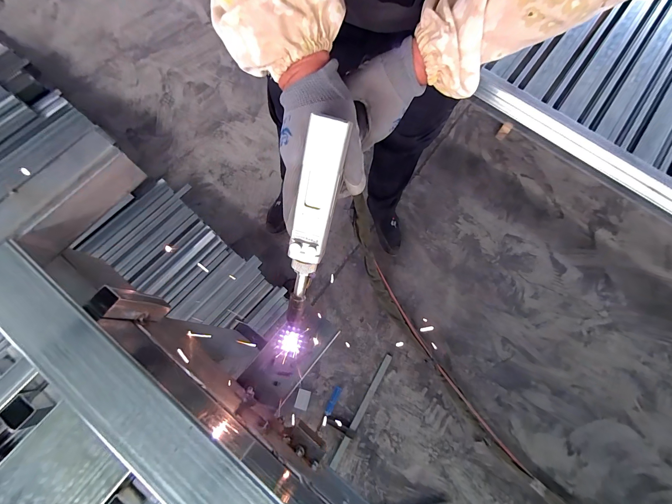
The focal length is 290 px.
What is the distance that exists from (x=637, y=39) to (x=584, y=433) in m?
1.689

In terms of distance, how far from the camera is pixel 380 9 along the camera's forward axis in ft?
1.182

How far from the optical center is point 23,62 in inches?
47.48

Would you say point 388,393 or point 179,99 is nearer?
point 388,393

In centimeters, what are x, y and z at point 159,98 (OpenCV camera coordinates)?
(-79.1, -68.7, 129.5)

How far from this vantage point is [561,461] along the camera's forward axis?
94.1 cm

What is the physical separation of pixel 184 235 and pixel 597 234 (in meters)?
1.625

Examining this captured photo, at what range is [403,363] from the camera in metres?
1.010

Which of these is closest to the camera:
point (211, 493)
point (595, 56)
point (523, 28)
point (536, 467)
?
point (211, 493)

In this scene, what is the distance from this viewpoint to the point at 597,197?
1.240 meters

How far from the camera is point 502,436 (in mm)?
951

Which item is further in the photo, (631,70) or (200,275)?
(631,70)

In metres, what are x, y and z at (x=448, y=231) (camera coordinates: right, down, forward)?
(0.449, -0.081, 1.158)

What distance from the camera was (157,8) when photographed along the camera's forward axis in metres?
1.386

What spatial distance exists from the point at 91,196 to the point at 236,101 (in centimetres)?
119.9

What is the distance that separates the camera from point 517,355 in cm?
102.2

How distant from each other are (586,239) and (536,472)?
875mm

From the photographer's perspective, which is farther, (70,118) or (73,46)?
(73,46)

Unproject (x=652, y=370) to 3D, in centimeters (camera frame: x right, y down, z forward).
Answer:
(113.8, 42.7, 104.0)

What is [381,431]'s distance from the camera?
37.80 inches

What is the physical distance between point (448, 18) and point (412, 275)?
0.889m

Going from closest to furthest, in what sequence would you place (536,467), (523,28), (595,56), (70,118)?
(523,28) < (536,467) < (70,118) < (595,56)

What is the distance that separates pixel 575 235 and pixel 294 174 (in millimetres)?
1339
